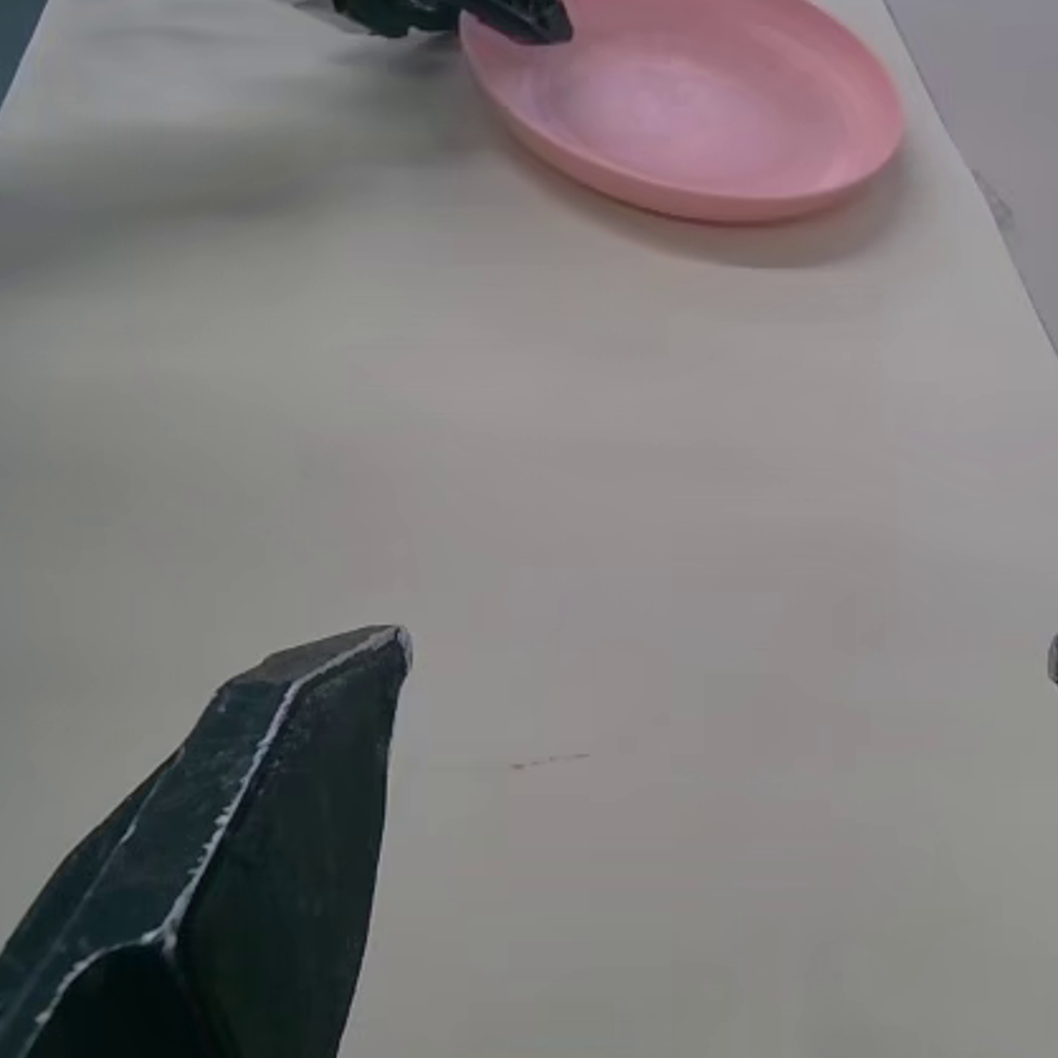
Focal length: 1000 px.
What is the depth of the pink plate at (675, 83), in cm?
45.3
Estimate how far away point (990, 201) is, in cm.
48.4
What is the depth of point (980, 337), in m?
0.415
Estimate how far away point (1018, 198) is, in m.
0.492
